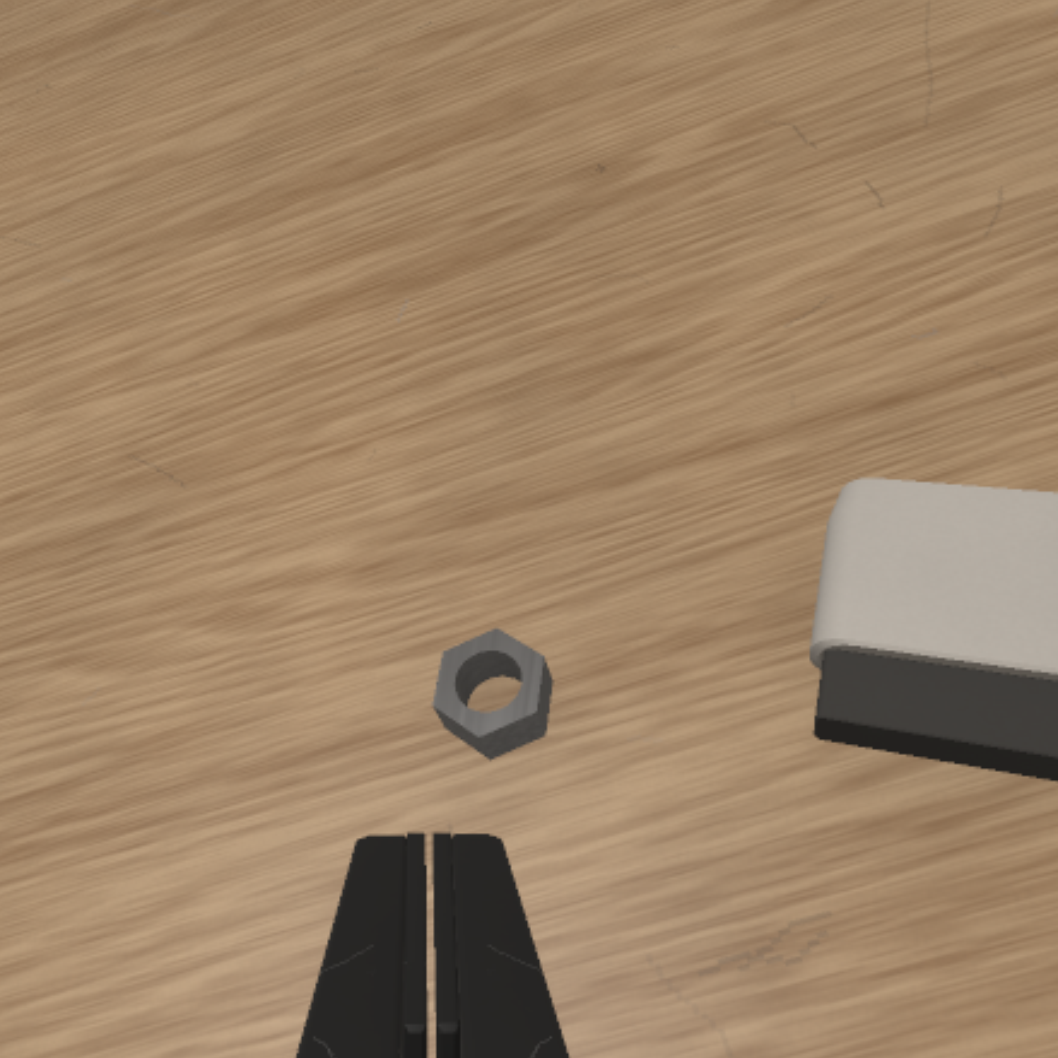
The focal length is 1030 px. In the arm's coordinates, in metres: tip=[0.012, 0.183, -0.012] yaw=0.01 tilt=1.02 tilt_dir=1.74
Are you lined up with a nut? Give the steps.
Nut: pixel (488, 666)
Where the gripper would land if lowered vertically: (543, 1005)
Gap right in the image ~ -0.005 m
Gap up in the image ~ 0.049 m
Image right, in the arm's axes = (cos(yaw), sin(yaw)) = (cos(0.01), sin(0.01)) = (1.000, 0.010)
Image up, in the arm's axes = (-sin(yaw), cos(yaw)) = (-0.010, 1.000)
Move = gap right * image right + gap up * image up = -0.005 * (1.000, 0.010) + 0.049 * (-0.010, 1.000) = (-0.005, 0.049) m
Target = tip + move = (0.012, 0.183) + (-0.005, 0.049) = (0.007, 0.232) m
Distance to move = sqrt((-0.005)**2 + 0.049**2) = 0.049 m
Lined up (within 0.02 m)? 0.049 >= 0.02, so no
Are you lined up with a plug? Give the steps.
Plug: pixel (962, 625)
Where the gripper would land if lowered vertically: (543, 1005)
Gap right in the image ~ 0.061 m
Gap up in the image ~ 0.042 m
Image right, in the arm's axes = (cos(yaw), sin(yaw)) = (cos(0.01), sin(0.01)) = (1.000, 0.010)
Image up, in the arm's axes = (-sin(yaw), cos(yaw)) = (-0.010, 1.000)
Move = gap right * image right + gap up * image up = 0.061 * (1.000, 0.010) + 0.042 * (-0.010, 1.000) = (0.061, 0.043) m
Target = tip + move = (0.012, 0.183) + (0.061, 0.043) = (0.073, 0.226) m
Distance to move = sqrt(0.061**2 + 0.043**2) = 0.075 m
Lined up (within 0.02 m)? 0.075 >= 0.02, so no
